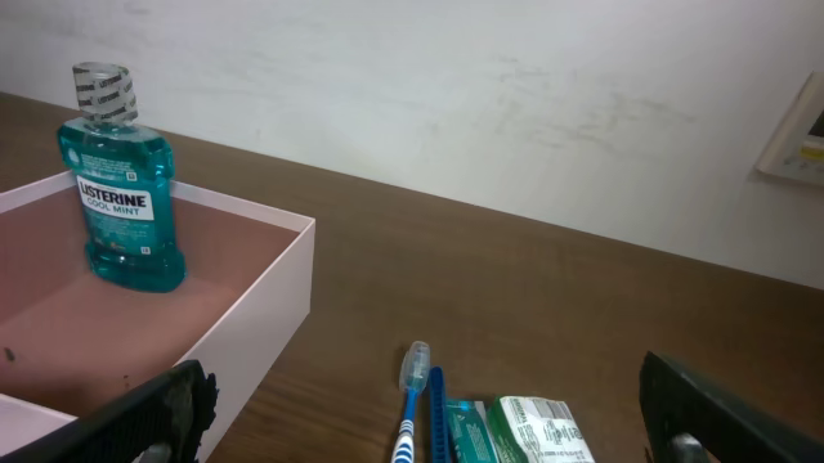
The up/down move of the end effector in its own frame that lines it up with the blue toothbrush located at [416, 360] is 145 mm down.
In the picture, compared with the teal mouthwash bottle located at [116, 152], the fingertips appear lower.
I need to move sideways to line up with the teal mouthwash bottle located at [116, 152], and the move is 202 mm to the left.
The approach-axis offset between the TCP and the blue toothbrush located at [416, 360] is 170 mm.
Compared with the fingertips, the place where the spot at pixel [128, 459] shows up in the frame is lower.
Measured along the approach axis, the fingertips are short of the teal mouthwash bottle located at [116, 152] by 207 mm.
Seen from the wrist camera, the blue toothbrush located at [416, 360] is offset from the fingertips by 5 mm to the right.
